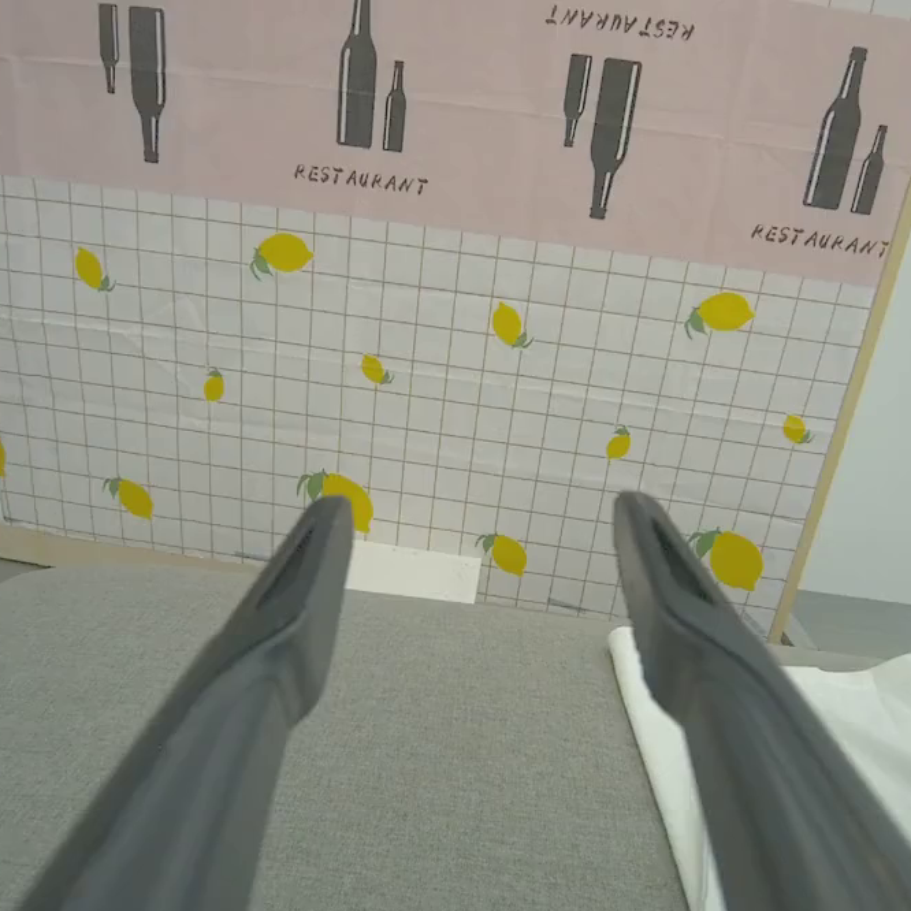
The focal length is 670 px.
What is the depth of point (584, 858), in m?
0.316
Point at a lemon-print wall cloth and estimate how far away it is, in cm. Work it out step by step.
Location: (489, 439)
Endpoints: (377, 538), (419, 227)
Size in pixels = sqrt((419 - 377)**2 + (538 - 227)**2) = 314 px
Physical size ~ 47.2 cm
Depth = focal length * physical size / size in pixels = 670 * 47.2 / 314 = 100.7 cm
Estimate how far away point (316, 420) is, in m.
1.015
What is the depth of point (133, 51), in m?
0.849
